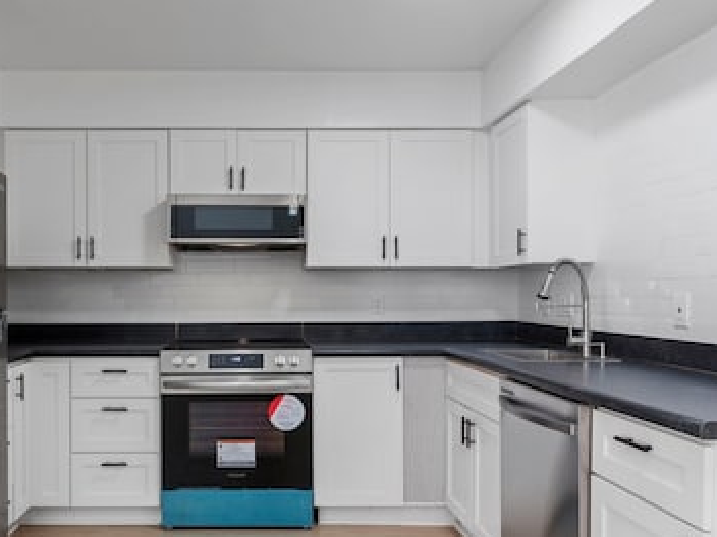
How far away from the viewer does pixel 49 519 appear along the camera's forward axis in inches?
148

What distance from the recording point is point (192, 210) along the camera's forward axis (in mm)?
3940

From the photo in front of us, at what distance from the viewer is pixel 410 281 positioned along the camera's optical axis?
15.1 ft

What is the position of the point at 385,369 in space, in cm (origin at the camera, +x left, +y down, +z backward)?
(-13, 52, -396)

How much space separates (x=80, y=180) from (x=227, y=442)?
1658 millimetres

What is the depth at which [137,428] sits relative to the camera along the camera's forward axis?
3.76 metres

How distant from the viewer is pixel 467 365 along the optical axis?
11.8 ft

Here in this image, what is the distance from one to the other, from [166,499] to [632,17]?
2.91 m

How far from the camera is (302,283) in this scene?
451cm

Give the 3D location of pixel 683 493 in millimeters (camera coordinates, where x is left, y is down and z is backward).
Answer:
(-725, 512, -1811)

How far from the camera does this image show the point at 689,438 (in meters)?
1.79

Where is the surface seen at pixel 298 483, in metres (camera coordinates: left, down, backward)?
(0.31, 1.09, -3.78)

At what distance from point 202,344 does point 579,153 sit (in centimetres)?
207

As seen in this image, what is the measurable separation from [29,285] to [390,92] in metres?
2.36

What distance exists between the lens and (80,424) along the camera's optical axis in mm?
3718

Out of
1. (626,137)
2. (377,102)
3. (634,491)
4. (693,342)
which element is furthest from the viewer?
(377,102)

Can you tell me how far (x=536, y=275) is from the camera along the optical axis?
4426 millimetres

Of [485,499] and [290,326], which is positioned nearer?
[485,499]

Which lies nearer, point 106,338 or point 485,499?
point 485,499

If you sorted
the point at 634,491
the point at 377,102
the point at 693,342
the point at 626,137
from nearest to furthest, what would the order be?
the point at 634,491
the point at 693,342
the point at 626,137
the point at 377,102

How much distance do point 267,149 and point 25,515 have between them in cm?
236

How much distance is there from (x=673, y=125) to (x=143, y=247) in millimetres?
2612
